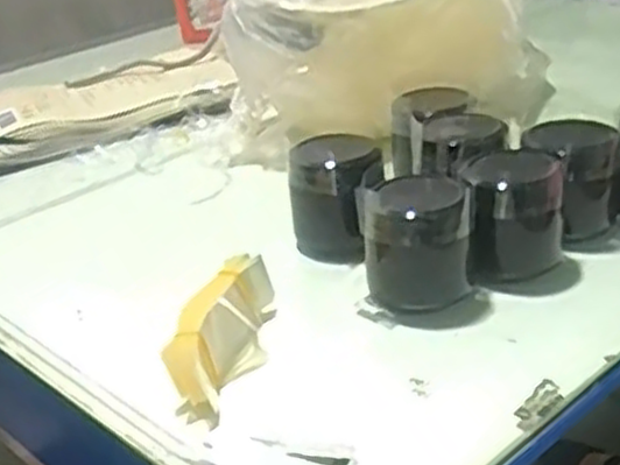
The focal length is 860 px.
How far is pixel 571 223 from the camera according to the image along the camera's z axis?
1.935ft

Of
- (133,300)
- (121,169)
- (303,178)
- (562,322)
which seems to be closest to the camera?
(562,322)

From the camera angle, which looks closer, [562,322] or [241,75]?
[562,322]

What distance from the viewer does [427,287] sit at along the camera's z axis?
1.746ft

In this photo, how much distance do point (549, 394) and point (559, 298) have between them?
4.10 inches

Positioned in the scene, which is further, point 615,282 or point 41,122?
point 41,122

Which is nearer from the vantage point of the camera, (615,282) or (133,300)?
(615,282)

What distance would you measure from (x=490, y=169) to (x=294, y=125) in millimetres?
240

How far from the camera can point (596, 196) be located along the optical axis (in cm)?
59.7

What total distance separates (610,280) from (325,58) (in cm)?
30.3

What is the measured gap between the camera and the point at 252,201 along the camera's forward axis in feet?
2.43

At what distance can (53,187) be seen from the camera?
0.78 metres

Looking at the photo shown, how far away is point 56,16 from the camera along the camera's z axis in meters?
1.58

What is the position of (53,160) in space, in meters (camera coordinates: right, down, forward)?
(-0.244, -0.068, 0.826)

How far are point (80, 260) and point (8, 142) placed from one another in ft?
0.63

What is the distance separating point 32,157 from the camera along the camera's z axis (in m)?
0.83

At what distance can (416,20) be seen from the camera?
740 millimetres

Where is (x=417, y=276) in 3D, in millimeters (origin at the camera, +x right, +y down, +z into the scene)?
(67, 28, 536)

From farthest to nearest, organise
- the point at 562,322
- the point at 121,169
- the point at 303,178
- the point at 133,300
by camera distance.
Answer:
1. the point at 121,169
2. the point at 133,300
3. the point at 303,178
4. the point at 562,322

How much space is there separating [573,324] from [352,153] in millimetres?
195

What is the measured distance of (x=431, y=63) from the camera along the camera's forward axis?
75.8 cm

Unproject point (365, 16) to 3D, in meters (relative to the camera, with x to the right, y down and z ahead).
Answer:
(0.045, -0.173, 0.717)

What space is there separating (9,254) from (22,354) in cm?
18.8
